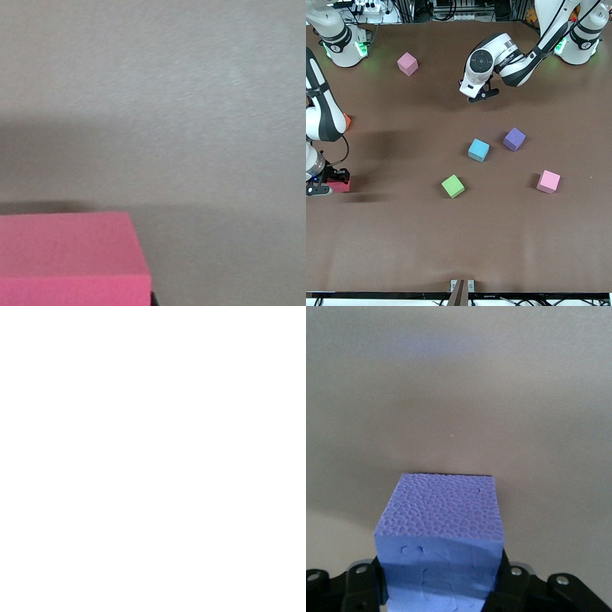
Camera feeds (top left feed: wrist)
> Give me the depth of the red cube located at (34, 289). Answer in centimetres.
That's 11.5 centimeters.
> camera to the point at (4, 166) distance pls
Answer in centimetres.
That's 21.0 centimeters.
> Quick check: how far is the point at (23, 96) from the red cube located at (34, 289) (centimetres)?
Approximately 11.5 centimeters.
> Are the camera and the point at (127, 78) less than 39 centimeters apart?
yes
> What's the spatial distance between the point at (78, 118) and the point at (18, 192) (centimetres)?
It comes to 4.4 centimeters.
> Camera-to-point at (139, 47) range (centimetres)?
Roughly 21.3 centimeters.
